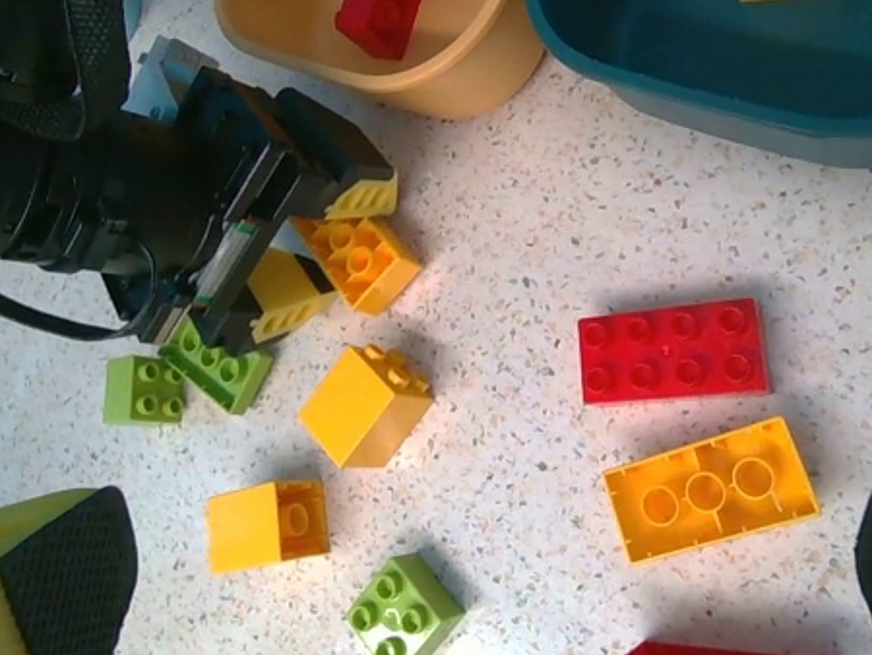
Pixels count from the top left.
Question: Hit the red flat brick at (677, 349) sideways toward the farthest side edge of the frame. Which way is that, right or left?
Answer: Left

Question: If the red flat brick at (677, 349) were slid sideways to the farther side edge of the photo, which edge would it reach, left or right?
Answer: Left

